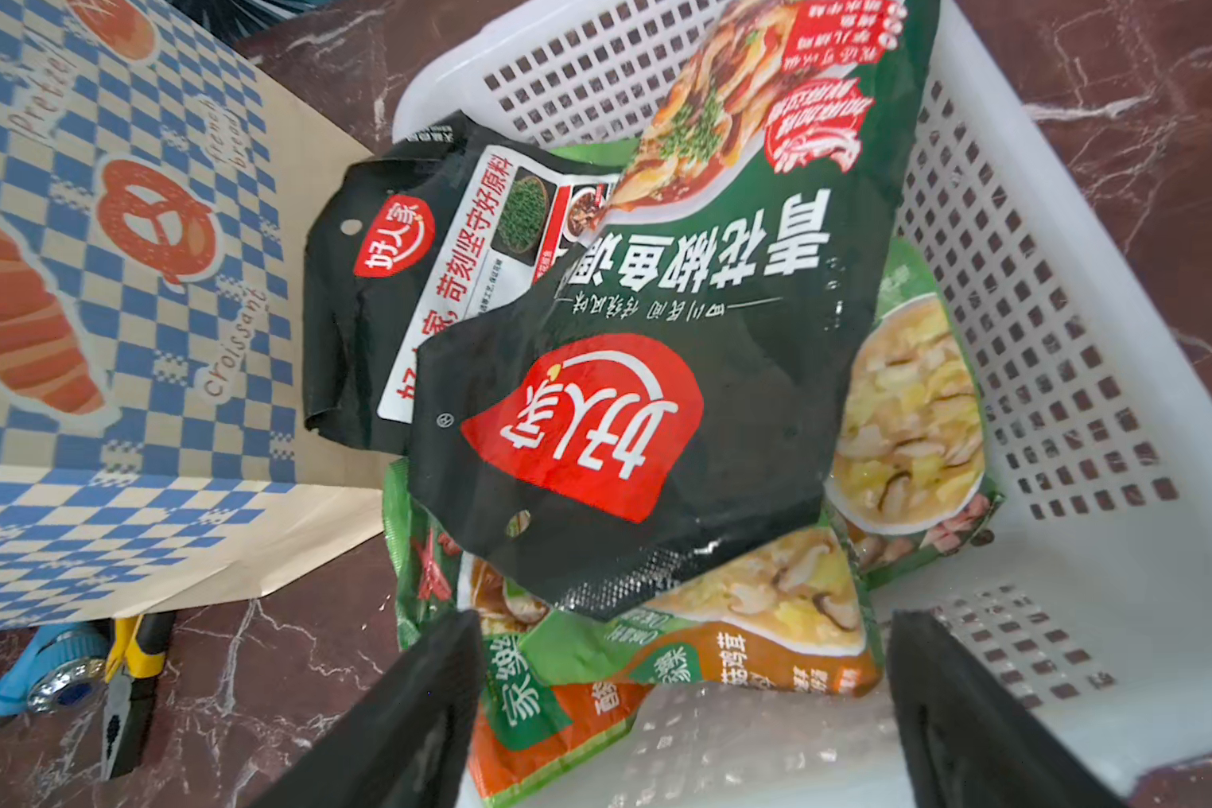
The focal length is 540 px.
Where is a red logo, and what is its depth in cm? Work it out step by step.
Position in the image: (596, 425)
Endpoints: (546, 488), (629, 334)
Size in pixels = √((629 − 546)² + (488 − 334)²) = 175 px
Actual size ≈ 5.5 cm
Depth = focal length × actual size ÷ size in pixels = 540 × 5.5 ÷ 175 = 17.0 cm
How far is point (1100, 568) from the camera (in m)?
0.193
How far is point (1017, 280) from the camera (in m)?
0.206
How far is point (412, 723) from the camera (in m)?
0.074
